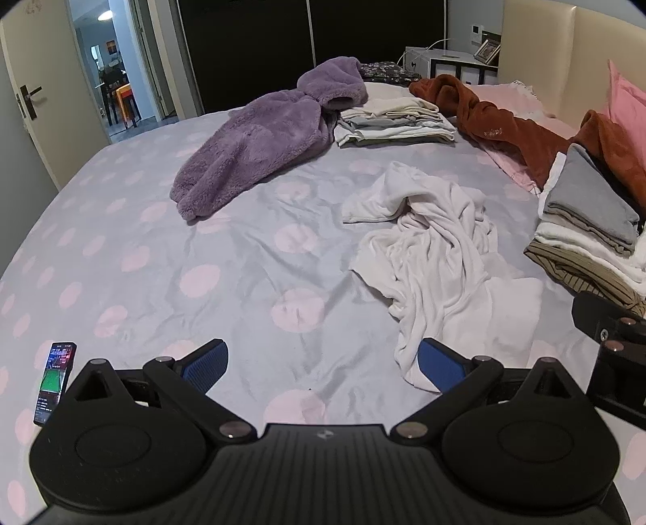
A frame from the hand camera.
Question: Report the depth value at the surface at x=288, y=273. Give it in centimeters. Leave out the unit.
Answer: 45.7

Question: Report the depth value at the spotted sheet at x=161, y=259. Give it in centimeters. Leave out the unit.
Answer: 50.3

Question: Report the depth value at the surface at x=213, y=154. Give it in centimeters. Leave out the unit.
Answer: 59.5

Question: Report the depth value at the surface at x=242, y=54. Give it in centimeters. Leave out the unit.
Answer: 158.5

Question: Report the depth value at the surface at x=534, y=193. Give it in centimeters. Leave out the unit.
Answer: 55.7

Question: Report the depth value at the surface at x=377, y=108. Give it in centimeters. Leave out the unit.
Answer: 68.8

